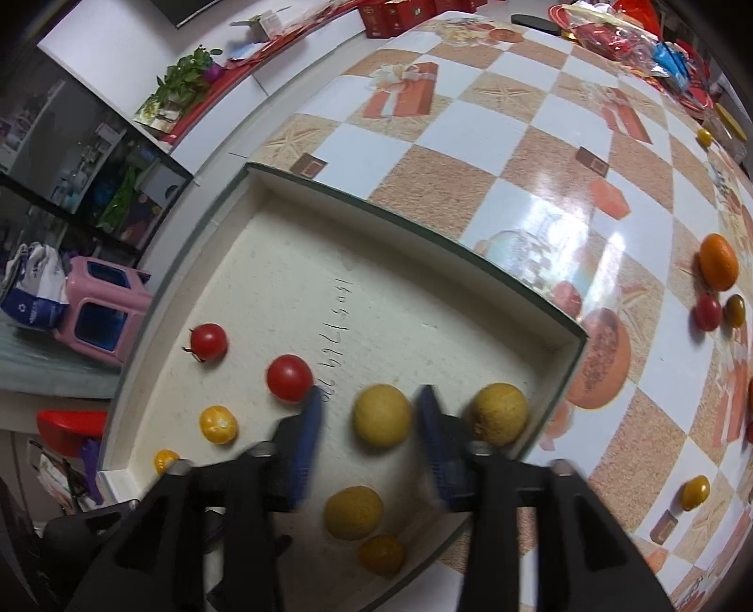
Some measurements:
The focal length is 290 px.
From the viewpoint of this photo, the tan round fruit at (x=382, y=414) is 10.9 cm away.
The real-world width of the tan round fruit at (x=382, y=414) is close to 2.5 cm.
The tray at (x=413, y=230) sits 11.7 cm from the camera.
